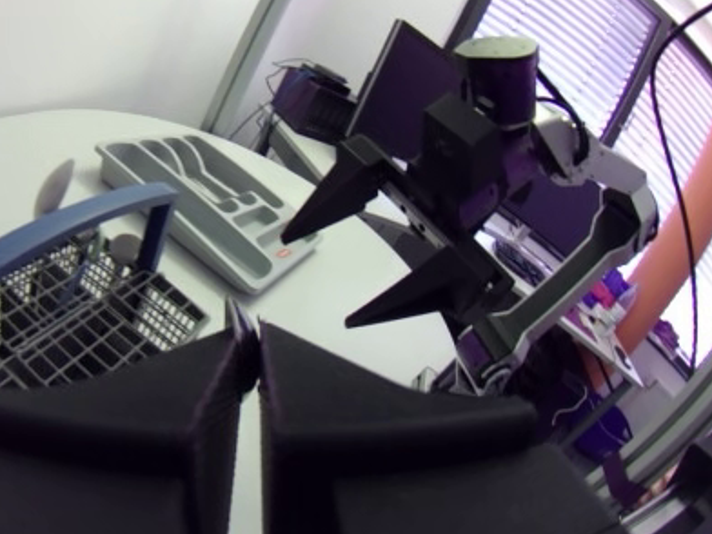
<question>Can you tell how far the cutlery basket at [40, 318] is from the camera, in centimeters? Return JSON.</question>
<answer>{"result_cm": 22.2}</answer>
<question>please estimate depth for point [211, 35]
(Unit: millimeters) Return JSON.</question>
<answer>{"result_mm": 1087}</answer>
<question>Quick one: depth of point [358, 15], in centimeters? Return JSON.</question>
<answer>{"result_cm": 191.9}</answer>
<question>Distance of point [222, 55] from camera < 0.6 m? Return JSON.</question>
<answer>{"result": false}</answer>
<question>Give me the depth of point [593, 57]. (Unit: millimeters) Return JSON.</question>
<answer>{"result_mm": 2141}</answer>
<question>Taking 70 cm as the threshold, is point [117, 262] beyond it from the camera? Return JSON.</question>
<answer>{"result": false}</answer>
